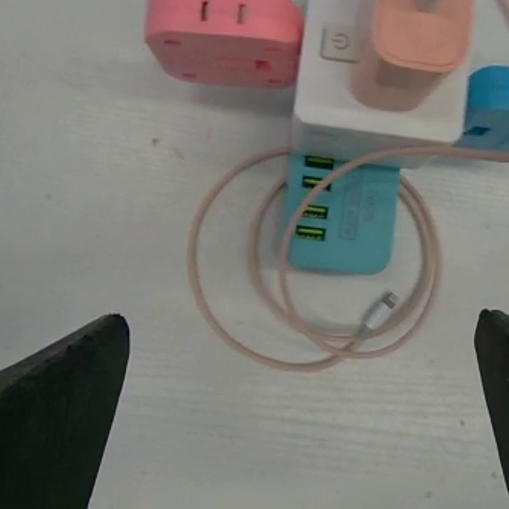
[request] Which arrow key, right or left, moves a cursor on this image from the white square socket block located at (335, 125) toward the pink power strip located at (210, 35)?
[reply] left
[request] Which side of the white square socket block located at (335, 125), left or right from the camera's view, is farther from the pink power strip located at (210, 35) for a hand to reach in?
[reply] right
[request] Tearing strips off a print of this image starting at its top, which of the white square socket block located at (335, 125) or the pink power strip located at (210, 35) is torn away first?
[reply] the pink power strip
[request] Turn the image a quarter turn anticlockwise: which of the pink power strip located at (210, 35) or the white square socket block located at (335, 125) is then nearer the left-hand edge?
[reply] the pink power strip
